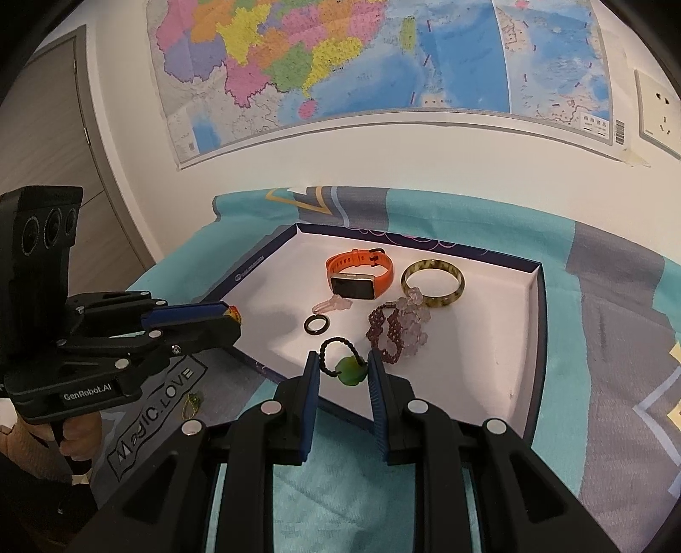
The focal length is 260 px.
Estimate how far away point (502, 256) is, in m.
0.212
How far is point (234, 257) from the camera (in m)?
0.369
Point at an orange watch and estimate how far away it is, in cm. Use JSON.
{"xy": [348, 285], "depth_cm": 23.9}
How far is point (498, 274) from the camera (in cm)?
22.3
